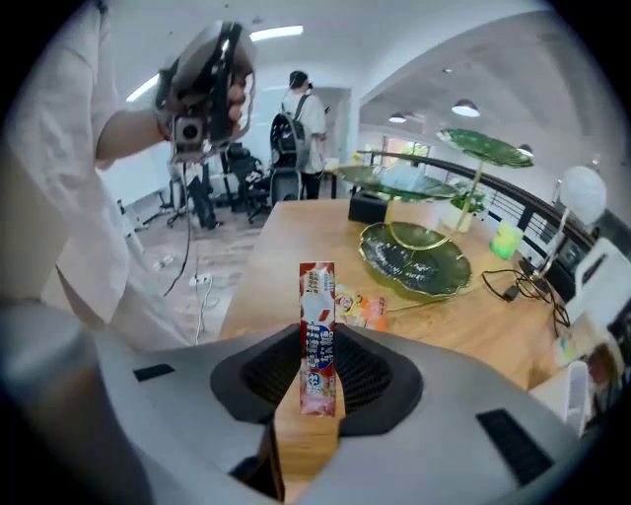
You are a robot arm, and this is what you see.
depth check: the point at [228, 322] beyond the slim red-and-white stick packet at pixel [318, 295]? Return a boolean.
True
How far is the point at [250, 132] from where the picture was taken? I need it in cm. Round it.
263 cm
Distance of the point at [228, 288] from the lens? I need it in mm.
1212 mm
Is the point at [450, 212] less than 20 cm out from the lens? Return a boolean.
False
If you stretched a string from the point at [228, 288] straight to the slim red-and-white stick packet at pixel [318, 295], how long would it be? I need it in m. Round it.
1.39 m
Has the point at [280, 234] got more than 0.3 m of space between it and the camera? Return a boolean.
True
